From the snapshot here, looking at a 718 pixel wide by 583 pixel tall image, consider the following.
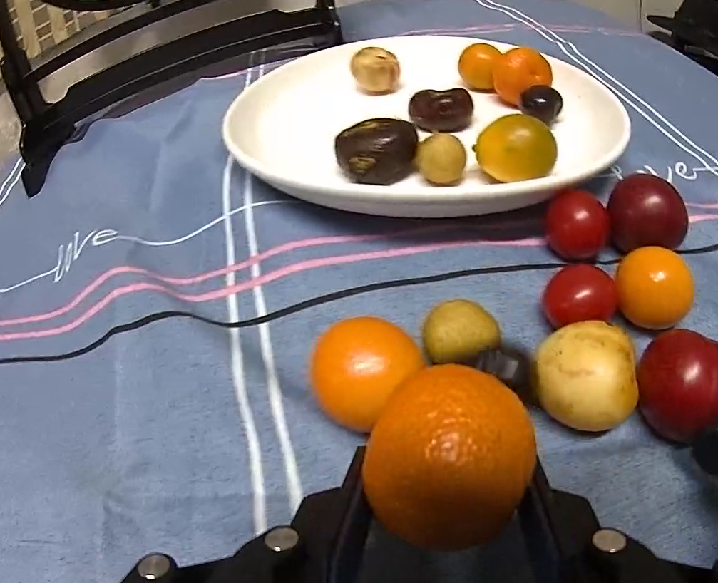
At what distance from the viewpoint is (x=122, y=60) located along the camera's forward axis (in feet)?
2.864

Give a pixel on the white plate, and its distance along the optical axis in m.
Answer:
(273, 129), 0.278 m

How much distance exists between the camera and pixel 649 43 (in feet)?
1.253

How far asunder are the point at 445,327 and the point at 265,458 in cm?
7.9

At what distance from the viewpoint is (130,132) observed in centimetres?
35.2

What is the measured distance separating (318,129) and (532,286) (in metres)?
0.182

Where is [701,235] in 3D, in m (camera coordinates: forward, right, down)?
(0.184, 0.182, -0.037)

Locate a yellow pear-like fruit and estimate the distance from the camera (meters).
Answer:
[584, 374], 0.119 meters

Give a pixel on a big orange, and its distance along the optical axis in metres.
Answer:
(449, 455), 0.084 metres

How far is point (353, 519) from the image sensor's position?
0.085 metres

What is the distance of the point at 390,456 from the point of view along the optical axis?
0.287 ft

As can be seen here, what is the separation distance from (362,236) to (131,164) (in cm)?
22.2

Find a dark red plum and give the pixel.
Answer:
(688, 384)

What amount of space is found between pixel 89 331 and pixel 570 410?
0.220m

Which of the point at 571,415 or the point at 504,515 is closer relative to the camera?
the point at 504,515

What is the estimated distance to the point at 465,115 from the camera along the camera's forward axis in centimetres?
25.5

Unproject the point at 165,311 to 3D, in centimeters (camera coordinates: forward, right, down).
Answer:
(18.5, -8.8, 0.6)

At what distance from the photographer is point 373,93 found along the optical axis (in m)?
0.315

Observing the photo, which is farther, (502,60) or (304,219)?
(502,60)

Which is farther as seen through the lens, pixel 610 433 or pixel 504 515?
pixel 610 433

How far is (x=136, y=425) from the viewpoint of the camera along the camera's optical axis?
158 mm
